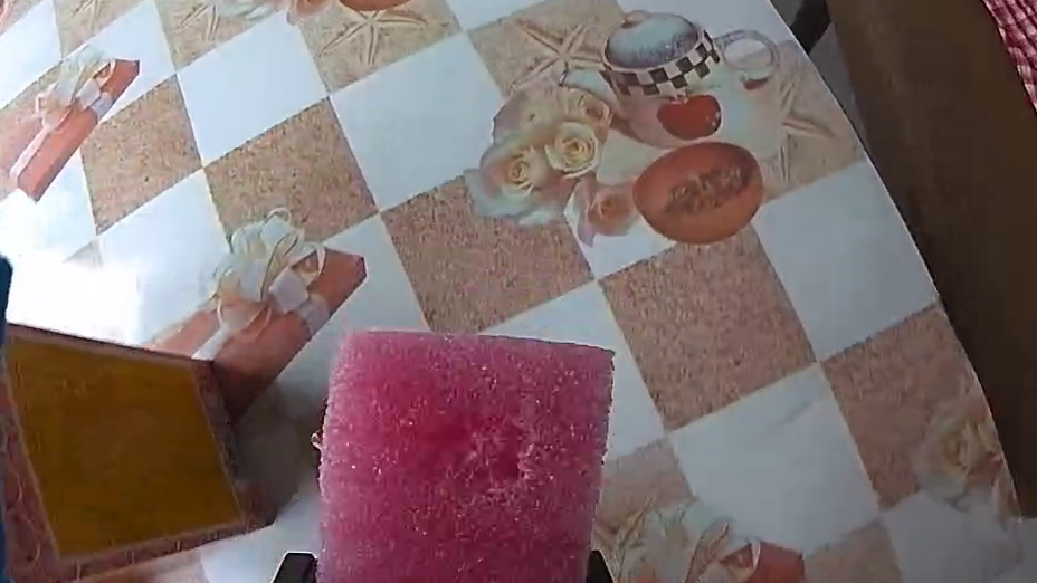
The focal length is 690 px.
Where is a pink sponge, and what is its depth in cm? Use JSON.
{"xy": [464, 448], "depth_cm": 10.3}
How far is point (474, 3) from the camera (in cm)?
26.9
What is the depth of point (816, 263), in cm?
23.4
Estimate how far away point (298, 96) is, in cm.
28.3
